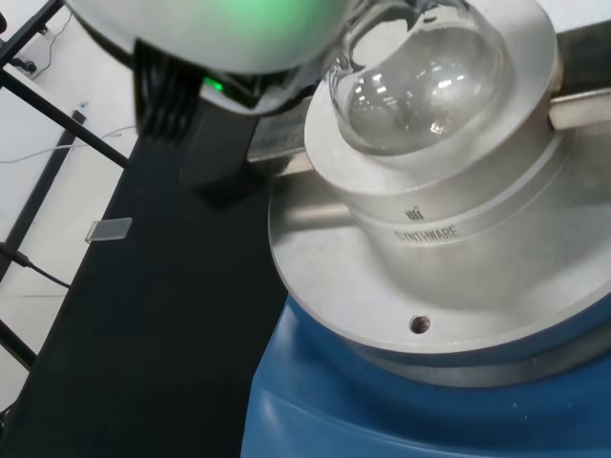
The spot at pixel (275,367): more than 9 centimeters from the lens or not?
yes

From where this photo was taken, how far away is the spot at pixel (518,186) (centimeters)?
16.0 centimeters

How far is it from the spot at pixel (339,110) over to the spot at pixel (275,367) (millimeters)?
102 millimeters

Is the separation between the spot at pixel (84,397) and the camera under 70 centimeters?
yes

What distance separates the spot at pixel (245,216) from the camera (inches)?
14.9 inches

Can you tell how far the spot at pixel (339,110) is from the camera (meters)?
0.179 meters

